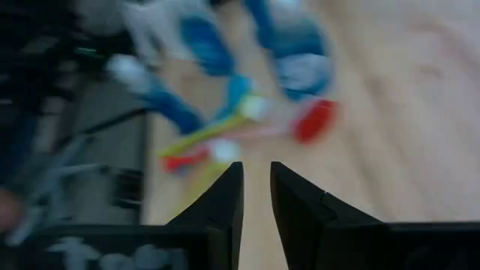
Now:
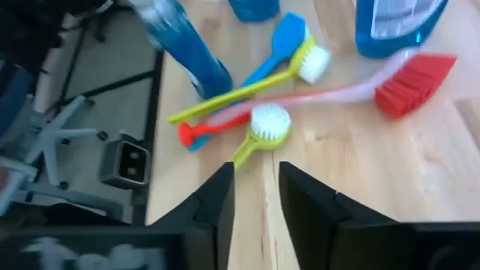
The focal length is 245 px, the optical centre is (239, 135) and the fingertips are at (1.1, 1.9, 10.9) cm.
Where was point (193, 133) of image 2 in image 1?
[174, 163]
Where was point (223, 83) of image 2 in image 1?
[193, 123]
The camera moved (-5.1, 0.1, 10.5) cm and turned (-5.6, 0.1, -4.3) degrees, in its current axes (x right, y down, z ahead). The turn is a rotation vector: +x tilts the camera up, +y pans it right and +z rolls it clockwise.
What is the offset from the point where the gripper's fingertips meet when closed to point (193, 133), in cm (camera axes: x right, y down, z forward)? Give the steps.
In image 1: (174, 163)
Lens distortion: small
Corrected for the turn = (174, 163) rotated by (5.6, -0.1, 4.3) degrees = (173, 134)
Disparity in x = 173 - 193 = -20 px
Pixels from centre = 173 - 239 = -66 px
Depth = (focal length * move right - pixels from centre * move ahead) / disparity = (245 * (-5.1) - (-66) * 10.5) / (-20) = (-1249.5 - (-693)) / (-20) = -556.5 / (-20) = 27.8 cm
Right of the camera = (x - centre x) * depth / focal length = (193 - 239) * 27.8 / 245 = -5.2 cm
Down from the camera = (y - centre y) * depth / focal length = (133 - 135) * 27.8 / 245 = -0.2 cm
From the fingertips = (right, down, depth) - fingertips = (-5.2, -0.2, 27.8) - (1.1, 1.9, 10.9) = (-6.3, -2.1, 16.9) cm
Between the fingers? no
